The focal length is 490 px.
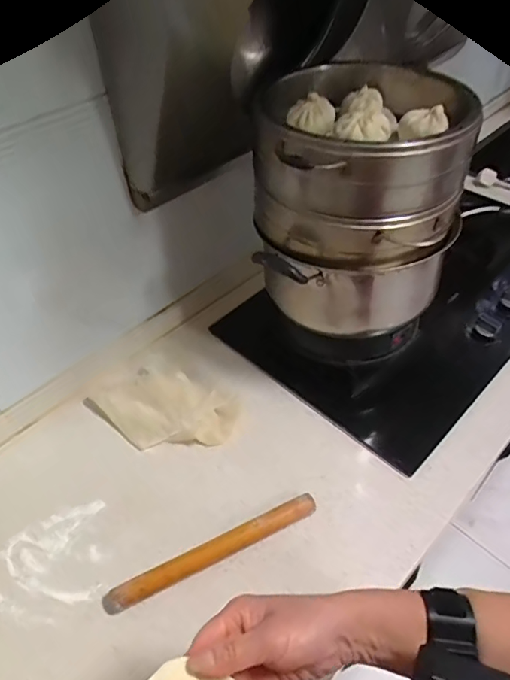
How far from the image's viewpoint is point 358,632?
37.9 centimetres

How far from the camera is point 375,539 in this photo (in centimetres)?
66.1

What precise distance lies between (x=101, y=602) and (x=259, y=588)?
19.6cm

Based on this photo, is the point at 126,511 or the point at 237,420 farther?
the point at 237,420

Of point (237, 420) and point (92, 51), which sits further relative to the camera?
point (237, 420)

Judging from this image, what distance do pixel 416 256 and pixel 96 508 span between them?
1.855 feet

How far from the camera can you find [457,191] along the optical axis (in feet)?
1.985

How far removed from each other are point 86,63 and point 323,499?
653 mm

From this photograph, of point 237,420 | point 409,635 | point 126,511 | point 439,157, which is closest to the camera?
point 409,635

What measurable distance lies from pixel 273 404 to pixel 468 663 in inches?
19.39

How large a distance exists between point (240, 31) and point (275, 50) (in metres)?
0.206

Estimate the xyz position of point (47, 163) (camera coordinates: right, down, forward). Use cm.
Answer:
(-29.6, -25.2, 70.6)

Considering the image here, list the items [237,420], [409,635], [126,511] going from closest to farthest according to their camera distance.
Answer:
[409,635]
[126,511]
[237,420]

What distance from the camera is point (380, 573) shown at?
633 millimetres

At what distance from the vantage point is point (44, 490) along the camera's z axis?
2.388 ft

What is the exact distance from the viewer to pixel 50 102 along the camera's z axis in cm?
65.2

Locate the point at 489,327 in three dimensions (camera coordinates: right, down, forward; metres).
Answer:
(0.423, -0.022, 0.891)

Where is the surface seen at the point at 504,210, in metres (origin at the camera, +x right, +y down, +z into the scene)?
(0.557, -0.288, 1.103)

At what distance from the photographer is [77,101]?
2.134 feet

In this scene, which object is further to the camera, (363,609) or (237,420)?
(237,420)

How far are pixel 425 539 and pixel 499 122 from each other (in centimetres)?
137.1

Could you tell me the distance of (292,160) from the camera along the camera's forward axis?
1.725 ft

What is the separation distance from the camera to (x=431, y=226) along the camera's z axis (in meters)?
0.602
